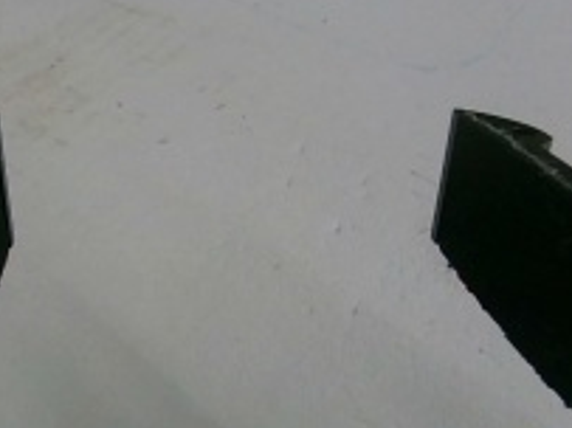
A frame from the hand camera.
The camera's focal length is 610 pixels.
**Taking 100 mm as the threshold, is the spot at (469, 367) beyond it from the camera?**
Yes

**Taking 40 mm as the threshold, is the spot at (508, 159) beyond it from the camera?**
Yes

**Taking 200 mm as the threshold, is the spot at (440, 94) beyond it from the camera?**
Yes

**Taking 200 mm as the threshold, is the spot at (409, 35) beyond it from the camera?**
Yes

**Taking 160 mm as the threshold, is the spot at (545, 299) beyond it from the camera?**
No

**Taking 700 mm as the threshold, is the spot at (401, 4) beyond it from the camera?**
No

